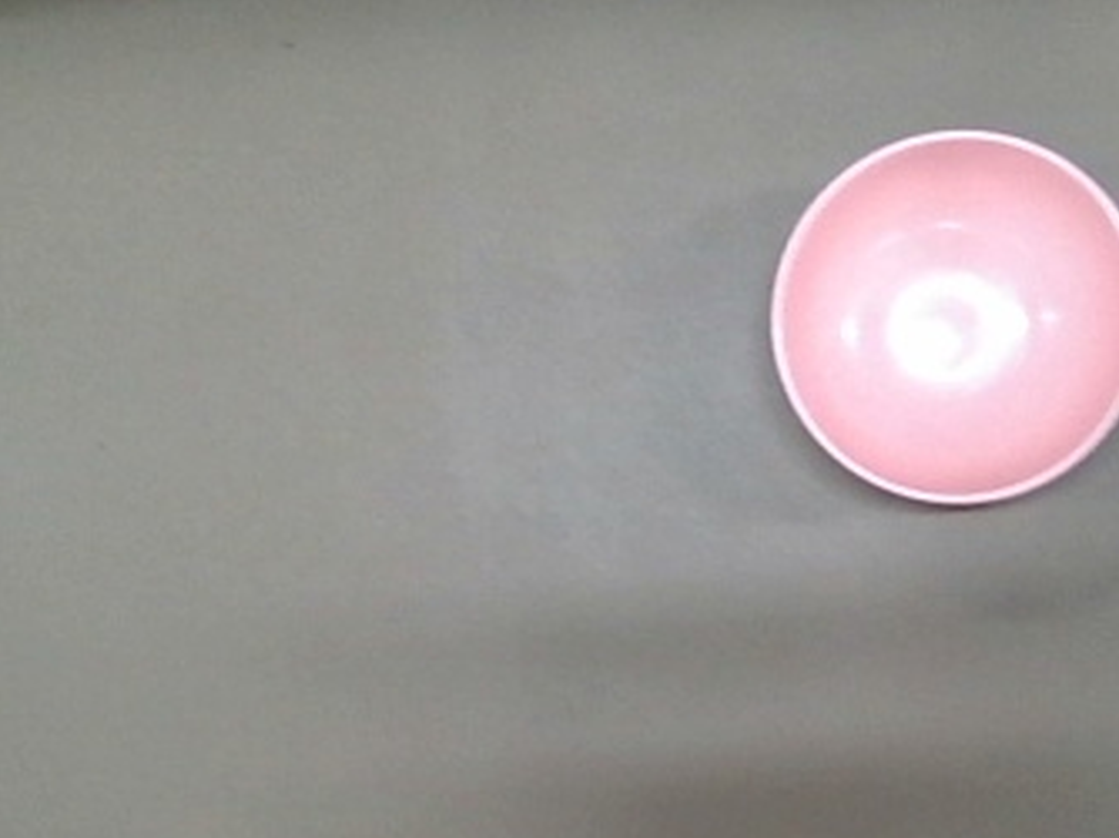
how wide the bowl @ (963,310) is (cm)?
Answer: 13.4 centimetres
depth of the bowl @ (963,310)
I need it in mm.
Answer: Estimated at 508 millimetres.
